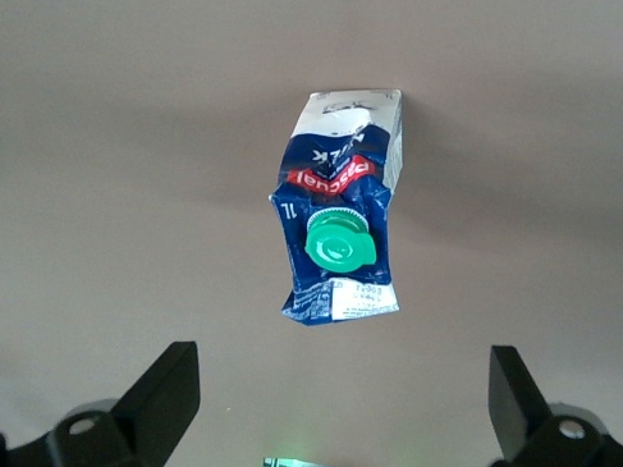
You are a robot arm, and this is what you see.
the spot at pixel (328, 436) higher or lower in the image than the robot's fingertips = lower
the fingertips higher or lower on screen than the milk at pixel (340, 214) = lower
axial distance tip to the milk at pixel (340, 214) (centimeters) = 8
